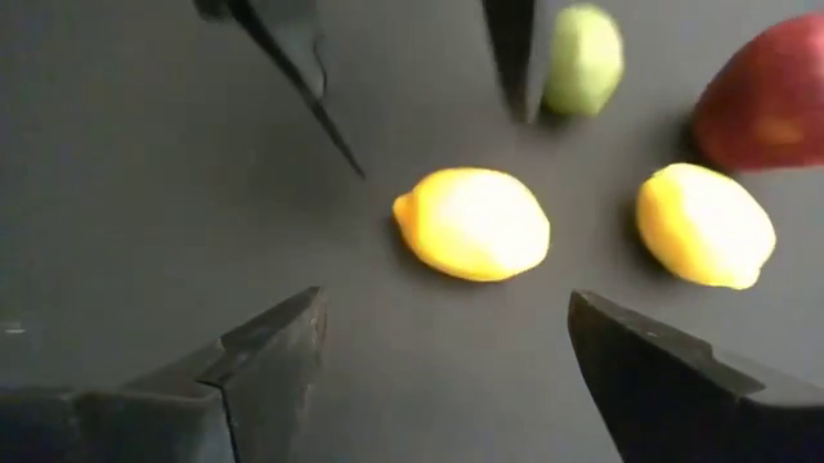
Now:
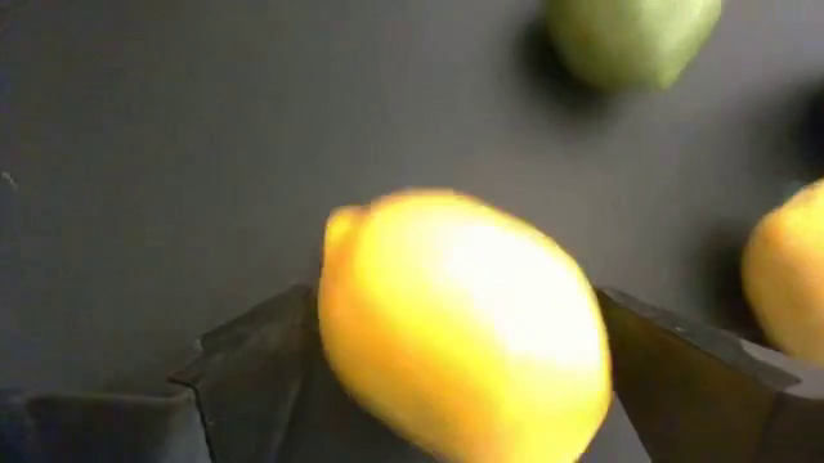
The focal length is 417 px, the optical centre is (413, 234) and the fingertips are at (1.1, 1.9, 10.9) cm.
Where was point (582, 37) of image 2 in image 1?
[553, 89]
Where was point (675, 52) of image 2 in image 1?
[600, 96]
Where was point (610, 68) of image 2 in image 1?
[567, 105]
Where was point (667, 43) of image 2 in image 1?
[596, 90]
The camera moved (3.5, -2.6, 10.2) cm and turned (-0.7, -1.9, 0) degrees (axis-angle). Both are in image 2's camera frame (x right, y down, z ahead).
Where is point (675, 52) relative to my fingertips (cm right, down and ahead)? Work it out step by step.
Match in image 1: (600, 96)
Lens distortion: small
Without the rotation = (600, 96) rotated by (0.7, 1.9, 0) degrees = (618, 88)
Disparity in x = 618 - 675 = -57 px
Pixels from centre = 618 - 413 = 205 px
Depth = (focal length * move right - pixels from centre * move ahead) / disparity = (417 * 3.5 - 205 * 10.2) / (-57) = (1459.5 - 2091) / (-57) = -631.5 / (-57) = 11.1 cm
Right of the camera = (x - centre x) * depth / focal length = (675 - 413) * 11.1 / 417 = 7.0 cm
Down from the camera = (y - centre y) * depth / focal length = (52 - 234) * 11.1 / 417 = -4.8 cm
Offset = (right, down, depth) - fingertips = (7.0, -4.8, 11.1) - (1.1, 1.9, 10.9) = (5.9, -6.7, 0.2) cm
Between the fingers? no
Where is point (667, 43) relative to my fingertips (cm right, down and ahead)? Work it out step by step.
Match in image 1: (596, 90)
Lens distortion: small
Without the rotation = (596, 90) rotated by (0.7, 1.9, 0) degrees = (614, 82)
Disparity in x = 614 - 667 = -53 px
Pixels from centre = 614 - 413 = 201 px
Depth = (focal length * move right - pixels from centre * move ahead) / disparity = (417 * 3.5 - 201 * 10.2) / (-53) = (1459.5 - 2050.2) / (-53) = -590.7 / (-53) = 11.1 cm
Right of the camera = (x - centre x) * depth / focal length = (667 - 413) * 11.1 / 417 = 6.8 cm
Down from the camera = (y - centre y) * depth / focal length = (43 - 234) * 11.1 / 417 = -5.1 cm
Offset = (right, down, depth) - fingertips = (6.8, -5.1, 11.1) - (1.1, 1.9, 10.9) = (5.7, -7.0, 0.2) cm
Between the fingers? no
